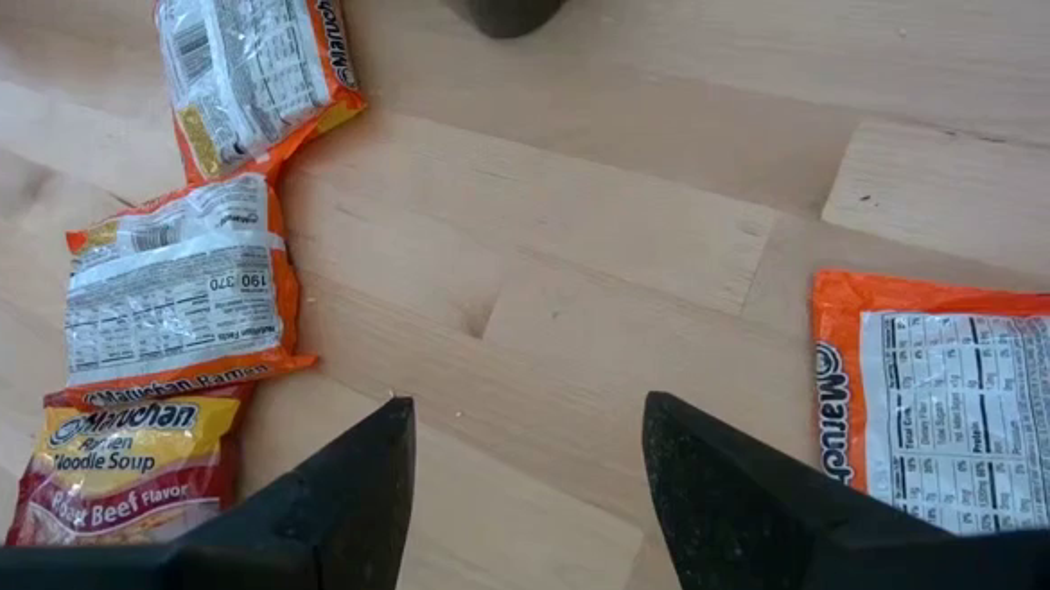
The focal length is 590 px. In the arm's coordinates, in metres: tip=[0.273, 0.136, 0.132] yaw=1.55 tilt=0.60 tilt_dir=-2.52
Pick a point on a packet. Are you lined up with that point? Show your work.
Packet: at (257, 63)
Where the gripper would land, going straight down: (637, 399)
Offset right in the image ~ -0.181 m
Offset up in the image ~ 0.169 m
Image right, in the arm's axes = (cos(yaw), sin(yaw)) = (cos(1.55), sin(1.55)) = (0.021, 1.000)
Image up, in the arm's axes = (-sin(yaw), cos(yaw)) = (-1.000, 0.021)
Move = offset right * image right + offset up * image up = -0.181 * (0.021, 1.000) + 0.169 * (-1.000, 0.021) = (-0.173, -0.177) m
New position = tip + move = (0.273, 0.136) + (-0.173, -0.177) = (0.100, -0.041) m
Distance to move = sqrt((-0.173)**2 + (-0.177)**2) = 0.248 m
Lined up (within 0.02 m)? 0.248 >= 0.02, so no
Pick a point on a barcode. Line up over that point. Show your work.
Barcode: at (194, 52)
Where the gripper would land, going straight down: (637, 399)
Offset right in the image ~ -0.222 m
Offset up in the image ~ 0.182 m
Image right, in the arm's axes = (cos(yaw), sin(yaw)) = (cos(1.55), sin(1.55)) = (0.021, 1.000)
Image up, in the arm's axes = (-sin(yaw), cos(yaw)) = (-1.000, 0.021)
Move = offset right * image right + offset up * image up = -0.222 * (0.021, 1.000) + 0.182 * (-1.000, 0.021) = (-0.187, -0.218) m
New position = tip + move = (0.273, 0.136) + (-0.187, -0.218) = (0.086, -0.082) m
Distance to move = sqrt((-0.187)**2 + (-0.218)**2) = 0.287 m
Lined up already (within 0.02 m)? 0.287 >= 0.02, so no
